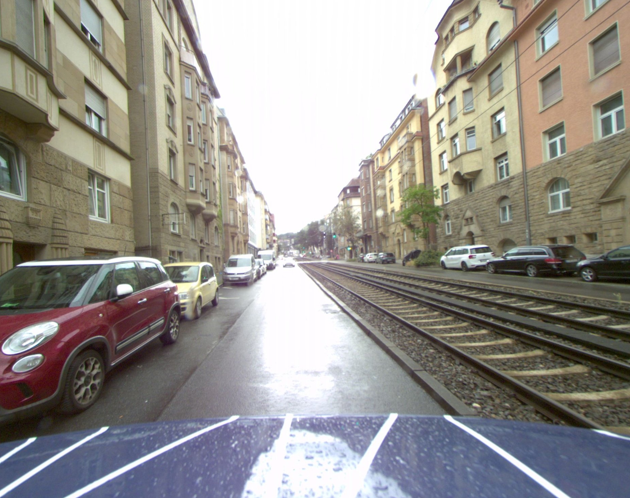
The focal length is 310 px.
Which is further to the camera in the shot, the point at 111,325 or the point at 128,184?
the point at 128,184

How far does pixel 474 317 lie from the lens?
7739 mm

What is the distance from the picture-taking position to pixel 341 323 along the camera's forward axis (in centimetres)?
763

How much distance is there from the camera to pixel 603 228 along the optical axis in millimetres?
17137

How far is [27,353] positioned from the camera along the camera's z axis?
2568 millimetres

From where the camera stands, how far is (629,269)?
11539 mm

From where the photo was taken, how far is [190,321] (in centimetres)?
782

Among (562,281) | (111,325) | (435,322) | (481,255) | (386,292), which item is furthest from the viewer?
(481,255)

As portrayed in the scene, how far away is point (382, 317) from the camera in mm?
8203

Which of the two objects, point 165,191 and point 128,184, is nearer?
point 128,184

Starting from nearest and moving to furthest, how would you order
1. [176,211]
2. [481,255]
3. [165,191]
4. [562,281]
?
[562,281]
[165,191]
[176,211]
[481,255]

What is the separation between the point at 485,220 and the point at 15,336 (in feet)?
96.4

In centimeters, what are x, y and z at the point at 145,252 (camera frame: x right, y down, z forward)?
(-912, 20, 1567)

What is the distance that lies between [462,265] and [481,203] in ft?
28.2

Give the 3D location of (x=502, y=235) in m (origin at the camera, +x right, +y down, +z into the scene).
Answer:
(14.01, -0.94, 24.72)

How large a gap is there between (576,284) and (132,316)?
15680 millimetres

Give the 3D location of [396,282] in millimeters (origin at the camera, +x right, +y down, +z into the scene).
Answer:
(4009, 1724, 16082)

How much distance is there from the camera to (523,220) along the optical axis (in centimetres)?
2257

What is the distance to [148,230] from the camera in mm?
15854

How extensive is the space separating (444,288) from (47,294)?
13.7 m

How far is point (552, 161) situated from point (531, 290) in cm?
1265

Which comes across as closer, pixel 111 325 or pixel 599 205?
pixel 111 325

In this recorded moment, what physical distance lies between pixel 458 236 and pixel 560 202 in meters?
10.7
